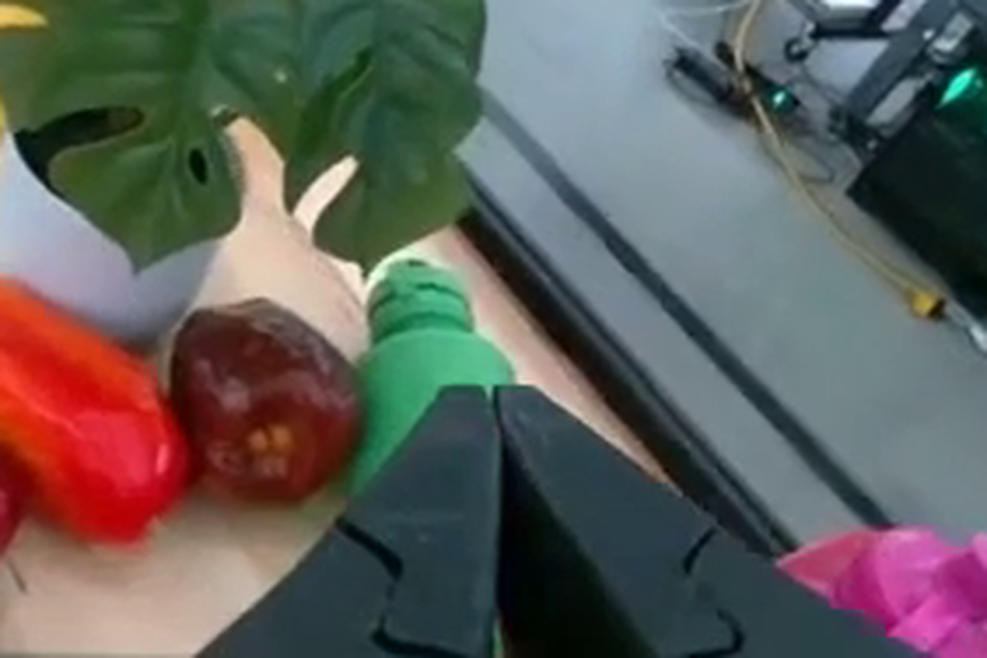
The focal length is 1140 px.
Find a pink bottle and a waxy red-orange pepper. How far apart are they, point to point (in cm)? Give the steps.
Pink bottle: pixel (929, 586), depth: about 29.0 cm
Waxy red-orange pepper: pixel (36, 386), depth: about 39.1 cm
Difference in the image plane: about 26.1 cm
Depth difference = 39.1 - 29.0 = 10.1 cm
Distance = sqrt(difference in the image plane^2 + depth difference^2) = sqrt(26.1^2 + 10.1^2) = 28.0 cm
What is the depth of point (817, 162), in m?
2.977
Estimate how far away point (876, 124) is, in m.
3.125
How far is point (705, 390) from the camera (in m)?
2.083
